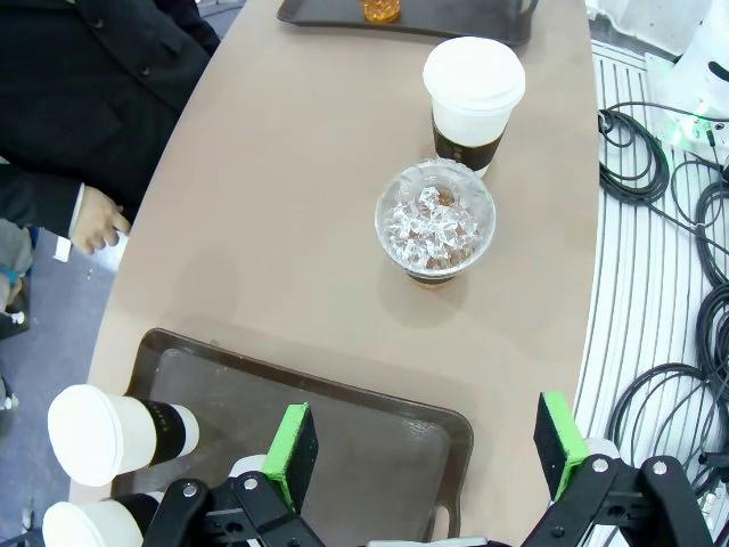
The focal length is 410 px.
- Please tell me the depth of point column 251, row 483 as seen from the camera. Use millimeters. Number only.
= 116
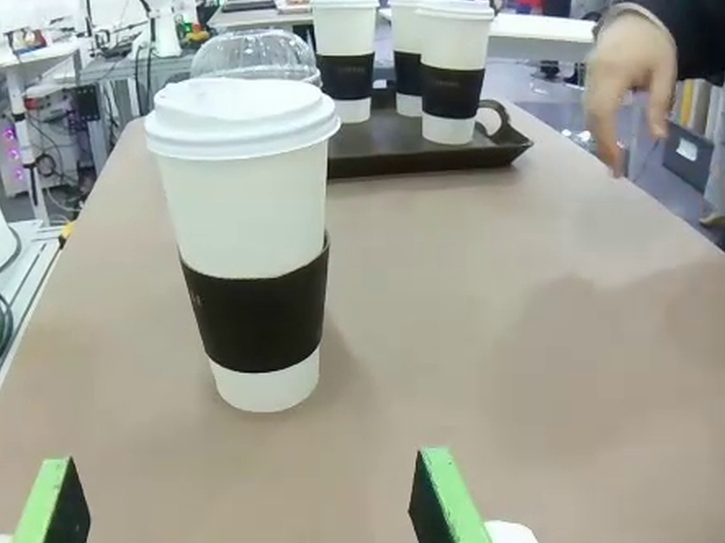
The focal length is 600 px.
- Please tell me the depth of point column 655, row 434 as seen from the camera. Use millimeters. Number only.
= 272
